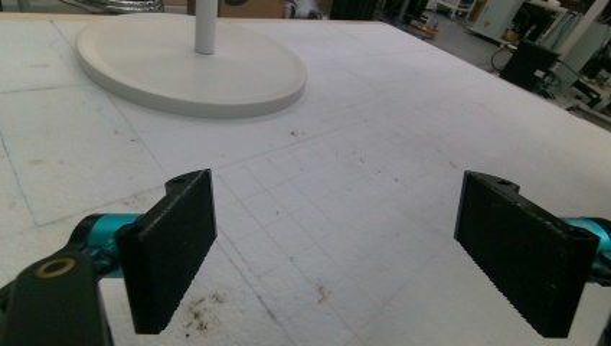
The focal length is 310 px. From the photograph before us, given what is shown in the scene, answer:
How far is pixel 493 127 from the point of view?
1.223 ft

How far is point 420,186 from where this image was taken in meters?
0.24

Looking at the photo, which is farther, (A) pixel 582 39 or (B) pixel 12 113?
(A) pixel 582 39

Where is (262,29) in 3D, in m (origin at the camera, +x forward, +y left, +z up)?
(0.440, 0.060, 0.202)

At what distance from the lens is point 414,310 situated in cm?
15.9

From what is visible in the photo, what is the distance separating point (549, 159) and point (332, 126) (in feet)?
0.84

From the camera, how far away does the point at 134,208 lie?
0.542 ft

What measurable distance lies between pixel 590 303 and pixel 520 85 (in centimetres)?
292.8

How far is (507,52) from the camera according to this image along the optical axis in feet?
11.23

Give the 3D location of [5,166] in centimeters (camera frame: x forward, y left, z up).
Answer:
(16.5, 16.0, 0.3)

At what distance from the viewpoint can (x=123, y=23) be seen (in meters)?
0.32

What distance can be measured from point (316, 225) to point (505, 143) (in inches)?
10.90

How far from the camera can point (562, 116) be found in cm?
48.4

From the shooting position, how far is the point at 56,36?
0.28m

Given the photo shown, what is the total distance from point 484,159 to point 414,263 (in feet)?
0.58

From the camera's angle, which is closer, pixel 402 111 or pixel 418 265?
pixel 418 265

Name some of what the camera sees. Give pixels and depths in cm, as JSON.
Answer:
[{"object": "mat", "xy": [346, 216], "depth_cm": 19.9}]

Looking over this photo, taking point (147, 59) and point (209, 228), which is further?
point (147, 59)
